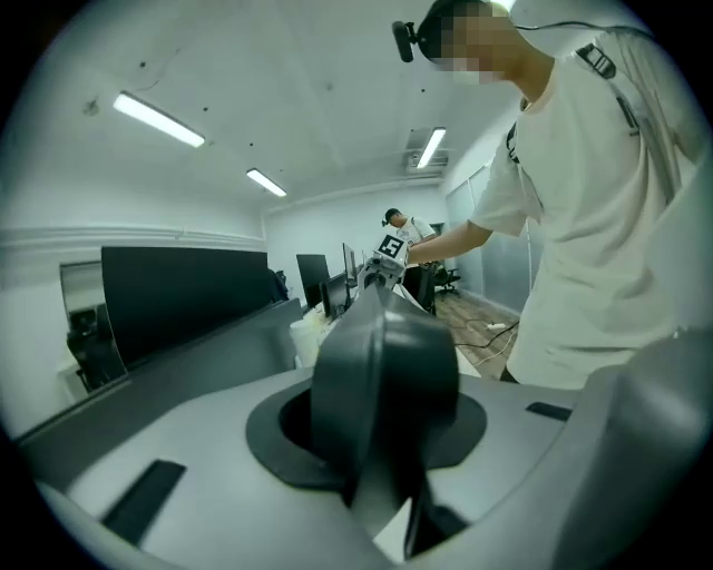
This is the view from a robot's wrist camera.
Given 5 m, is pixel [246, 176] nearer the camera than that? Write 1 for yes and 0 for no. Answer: 1
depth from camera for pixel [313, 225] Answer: Around 3.99 m
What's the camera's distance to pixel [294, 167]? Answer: Around 3.13 m
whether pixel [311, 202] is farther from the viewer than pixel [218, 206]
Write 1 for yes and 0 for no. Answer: 1
